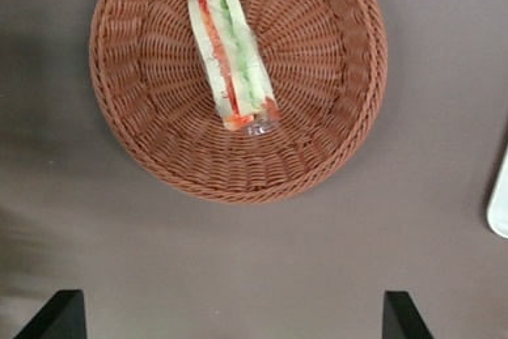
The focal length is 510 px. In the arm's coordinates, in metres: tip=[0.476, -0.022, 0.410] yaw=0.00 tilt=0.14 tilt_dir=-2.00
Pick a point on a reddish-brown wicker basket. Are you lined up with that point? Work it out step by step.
Reddish-brown wicker basket: pixel (308, 1)
Going straight down, the gripper lands at: (283, 78)
Offset right in the image: about 0.027 m
Offset up in the image: about 0.079 m
Image right, in the arm's axes = (cos(yaw), sin(yaw)) = (cos(0.00), sin(0.00)) = (1.000, 0.000)
Image up, in the arm's axes = (-sin(yaw), cos(yaw)) = (0.000, 1.000)
Move = offset right * image right + offset up * image up = 0.027 * (1.000, 0.000) + 0.079 * (0.000, 1.000) = (0.027, 0.079) m
Goal = tip + move = (0.476, -0.022) + (0.027, 0.079) = (0.503, 0.057) m
Length of the move = sqrt(0.027^2 + 0.079^2) = 0.083 m
Lined up (within 0.02 m)? 0.083 >= 0.02, so no
